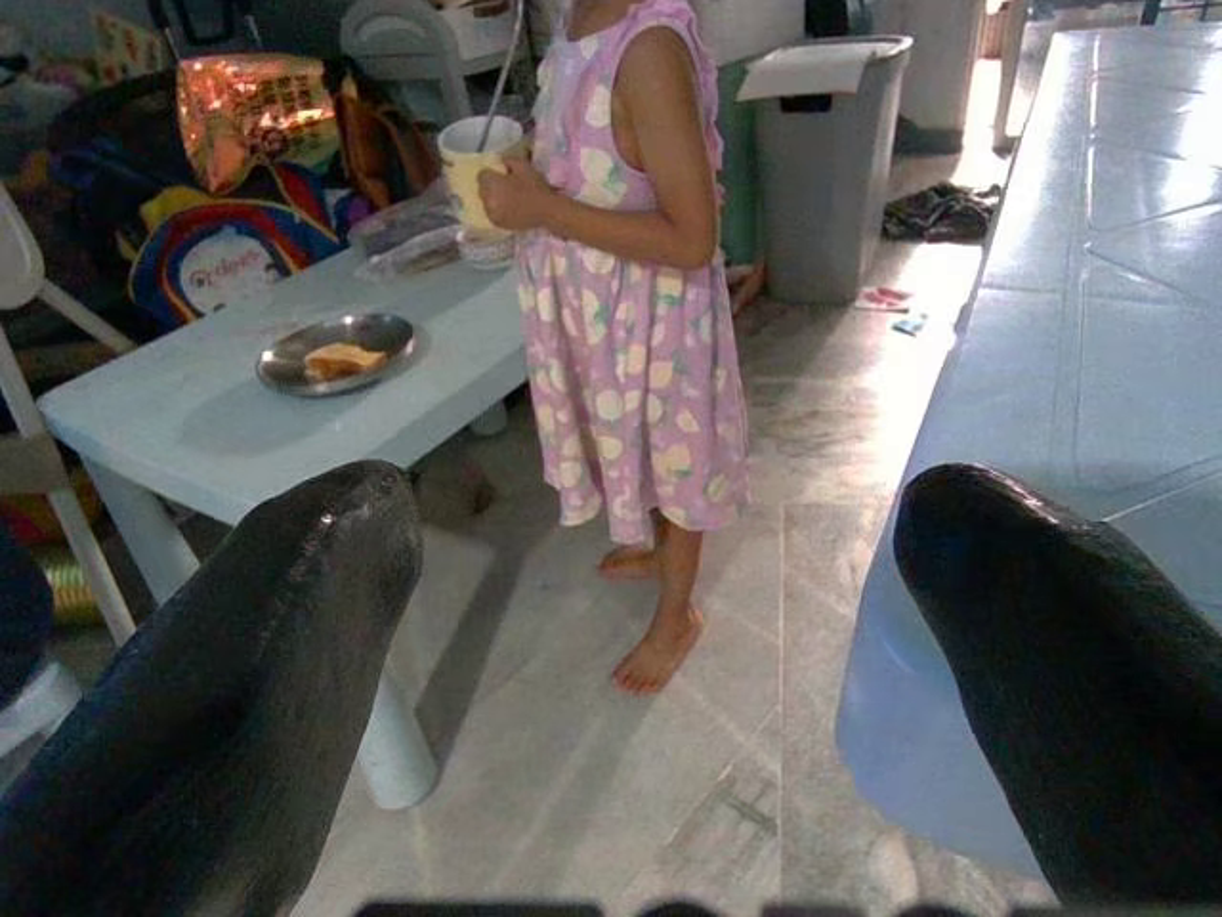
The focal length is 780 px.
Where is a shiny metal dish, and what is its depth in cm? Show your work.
Location: (388, 335)
Endpoints: (259, 375), (413, 337)
Size in the image = sqrt((413 - 259)^2 + (375 - 337)^2) = 159 px
Actual size: about 17.7 cm
Depth = focal length * actual size / size in the image = 780 * 17.7 / 159 = 86.8 cm
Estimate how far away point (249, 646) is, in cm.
6.2
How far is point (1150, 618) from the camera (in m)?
0.066
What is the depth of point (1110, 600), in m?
0.069
